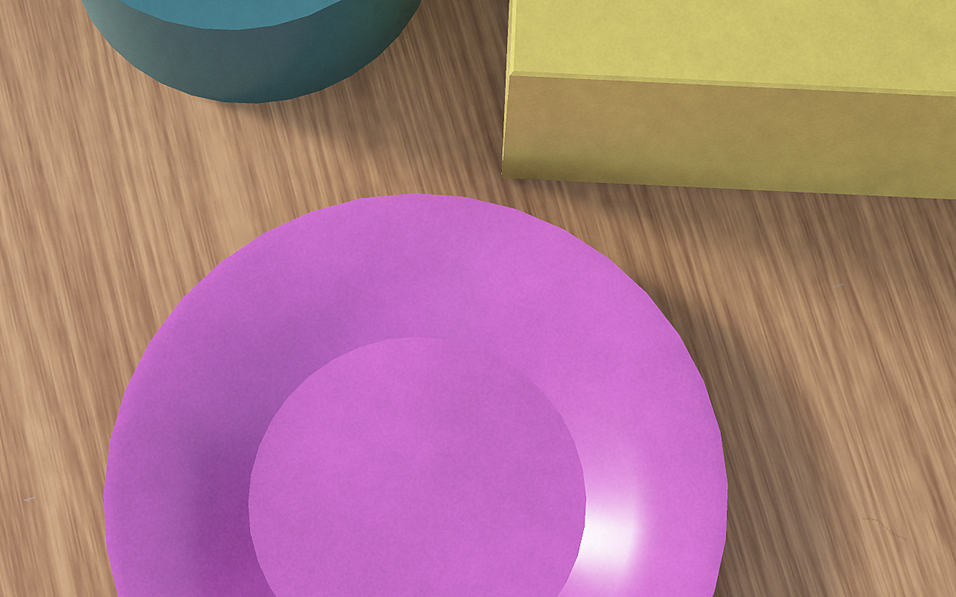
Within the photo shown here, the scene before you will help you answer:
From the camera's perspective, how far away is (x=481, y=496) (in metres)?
0.478

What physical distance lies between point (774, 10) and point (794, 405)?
10.4cm

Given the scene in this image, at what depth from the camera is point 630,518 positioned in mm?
471

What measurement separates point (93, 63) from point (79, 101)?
11 mm

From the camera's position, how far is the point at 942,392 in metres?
0.491

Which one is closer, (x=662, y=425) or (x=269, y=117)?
(x=662, y=425)

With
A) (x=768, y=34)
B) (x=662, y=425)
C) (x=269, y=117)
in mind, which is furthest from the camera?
(x=269, y=117)

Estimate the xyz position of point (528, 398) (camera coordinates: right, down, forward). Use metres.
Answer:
(0.012, 0.025, 0.485)

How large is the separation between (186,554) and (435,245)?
9.5 cm

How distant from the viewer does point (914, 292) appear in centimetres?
49.7

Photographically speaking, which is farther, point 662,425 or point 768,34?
point 662,425

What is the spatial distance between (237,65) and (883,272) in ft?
0.554

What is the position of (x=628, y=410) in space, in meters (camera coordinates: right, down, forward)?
(0.036, 0.027, 0.476)

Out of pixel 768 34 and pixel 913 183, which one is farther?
pixel 913 183

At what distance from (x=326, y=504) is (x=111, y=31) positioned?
0.130 metres

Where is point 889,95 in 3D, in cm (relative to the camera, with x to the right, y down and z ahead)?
(9.1, -4.5, 43.7)

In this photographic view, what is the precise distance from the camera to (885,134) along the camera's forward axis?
46.0 centimetres

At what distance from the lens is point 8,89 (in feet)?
1.667

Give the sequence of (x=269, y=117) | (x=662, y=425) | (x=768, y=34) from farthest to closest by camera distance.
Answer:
(x=269, y=117) > (x=662, y=425) > (x=768, y=34)

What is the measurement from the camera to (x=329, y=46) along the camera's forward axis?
1.594 feet

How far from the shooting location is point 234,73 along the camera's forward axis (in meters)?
0.488

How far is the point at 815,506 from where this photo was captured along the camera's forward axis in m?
0.483

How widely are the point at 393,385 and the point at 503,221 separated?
48 millimetres
